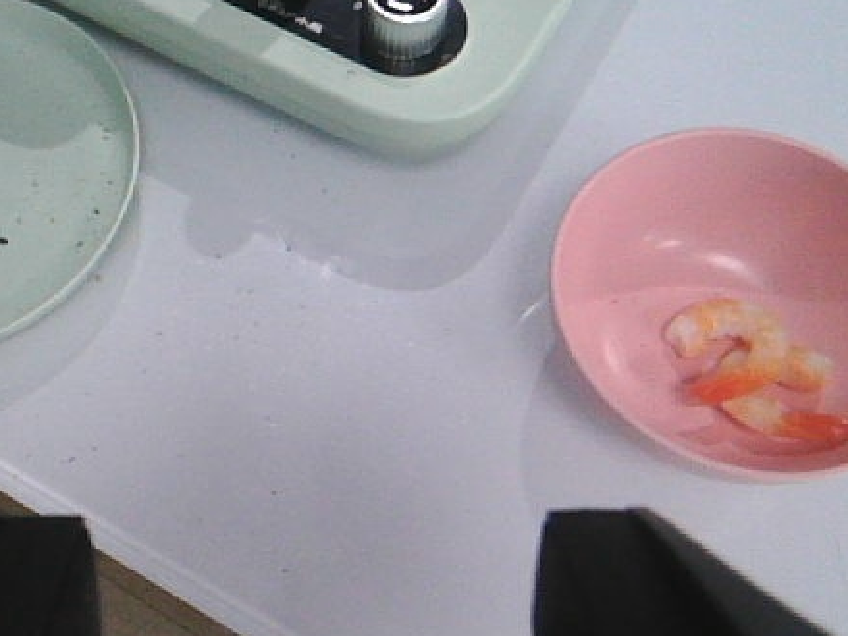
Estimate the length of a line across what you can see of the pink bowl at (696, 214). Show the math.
True span ≈ 12.6 cm
Edge pixels: (734, 130), (734, 471)
Span in the image = 471 - 130 = 341 px
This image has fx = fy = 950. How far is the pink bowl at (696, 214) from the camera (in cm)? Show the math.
Depth = focal length * true span / span in the image = 950 * 12.6 / 341 = 35.1 cm
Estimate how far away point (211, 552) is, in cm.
35.6
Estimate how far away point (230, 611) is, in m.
0.348
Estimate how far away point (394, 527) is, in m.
0.359
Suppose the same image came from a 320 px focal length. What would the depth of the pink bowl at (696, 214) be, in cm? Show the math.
Depth = focal length * true span / span in the image = 320 * 12.6 / 341 = 11.8 cm
